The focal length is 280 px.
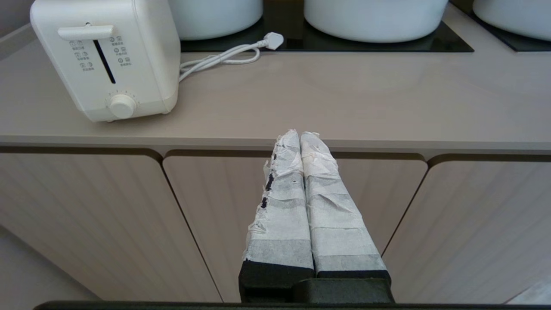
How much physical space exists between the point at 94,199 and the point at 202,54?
35.2cm

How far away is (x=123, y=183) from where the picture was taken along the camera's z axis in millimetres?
479

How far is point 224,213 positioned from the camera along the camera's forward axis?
530 mm

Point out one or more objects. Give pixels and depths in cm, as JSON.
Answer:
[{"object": "counter", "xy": [345, 94], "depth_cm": 47.3}]

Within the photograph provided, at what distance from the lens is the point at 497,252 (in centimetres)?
59.7

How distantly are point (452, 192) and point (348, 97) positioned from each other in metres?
0.233

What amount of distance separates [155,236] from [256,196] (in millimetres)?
274

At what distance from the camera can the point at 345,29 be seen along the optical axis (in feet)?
1.953

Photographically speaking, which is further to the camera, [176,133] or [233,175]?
[233,175]

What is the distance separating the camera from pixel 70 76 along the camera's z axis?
0.344 m

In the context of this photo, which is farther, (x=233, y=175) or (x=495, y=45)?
(x=495, y=45)

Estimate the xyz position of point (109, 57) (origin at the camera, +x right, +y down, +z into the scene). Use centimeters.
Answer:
(-20.1, -12.2, 33.6)

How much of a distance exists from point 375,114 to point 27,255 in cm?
88.0

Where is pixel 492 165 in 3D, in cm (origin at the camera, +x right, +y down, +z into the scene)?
(32.4, 1.1, 42.0)

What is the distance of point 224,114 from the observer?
0.441m

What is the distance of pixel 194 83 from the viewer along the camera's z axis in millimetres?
503

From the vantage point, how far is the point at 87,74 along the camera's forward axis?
34.5 centimetres
